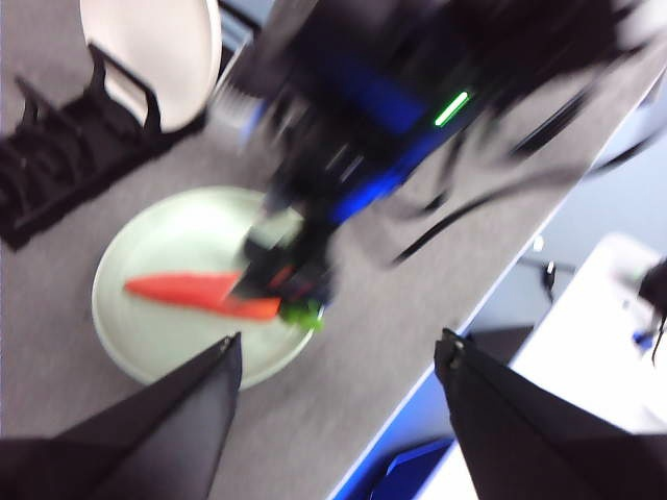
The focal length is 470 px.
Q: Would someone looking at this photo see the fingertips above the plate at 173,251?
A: No.
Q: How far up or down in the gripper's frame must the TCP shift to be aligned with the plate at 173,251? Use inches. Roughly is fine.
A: In the end effector's frame, the vertical correction needed to align with the plate at 173,251 is 3 in down.
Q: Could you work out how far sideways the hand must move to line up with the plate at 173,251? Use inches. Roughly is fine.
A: For the plate at 173,251: 6 in to the left.
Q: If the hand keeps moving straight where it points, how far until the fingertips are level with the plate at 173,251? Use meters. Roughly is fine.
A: 0.30 m or so.
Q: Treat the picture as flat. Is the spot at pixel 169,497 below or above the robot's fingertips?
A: In the picture, the spot at pixel 169,497 is below the robot's fingertips.
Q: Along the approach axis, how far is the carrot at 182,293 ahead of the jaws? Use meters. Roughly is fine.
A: Around 0.25 m to go.
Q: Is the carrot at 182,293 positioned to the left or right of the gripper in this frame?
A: I'm going with left.
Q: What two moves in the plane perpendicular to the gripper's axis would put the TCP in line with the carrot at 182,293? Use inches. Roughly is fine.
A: In the gripper's own frame, pointing the fingers straight at the carrot at 182,293 calls for a shift of 5 in to the left and 4 in down.
